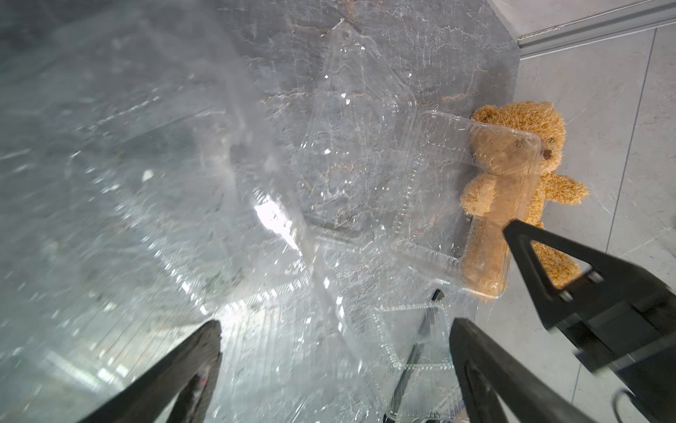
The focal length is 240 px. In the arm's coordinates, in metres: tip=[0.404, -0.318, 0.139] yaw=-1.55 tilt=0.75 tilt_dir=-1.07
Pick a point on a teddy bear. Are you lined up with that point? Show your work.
Teddy bear: at (527, 125)
Spot straight below the gripper: (239, 252)
Gap right in the picture ≈ 0.398 m
Gap up in the picture ≈ 0.117 m
Picture right, in the arm's axes = (cos(yaw), sin(yaw)) = (cos(-1.55), sin(-1.55)) = (0.021, -1.000)
Picture up, in the arm's axes = (-sin(yaw), cos(yaw)) = (1.000, 0.021)
Move = gap right × picture right + gap up × picture up = 0.398 × (0.021, -1.000) + 0.117 × (1.000, 0.021) = (0.125, -0.396) m
New position = tip + move = (0.404, -0.318) + (0.125, -0.396) = (0.529, -0.714) m
Length of the move = √(0.125² + (-0.396)²) = 0.415 m
Lined up (within 0.02 m)? 0.415 ≥ 0.02, so no
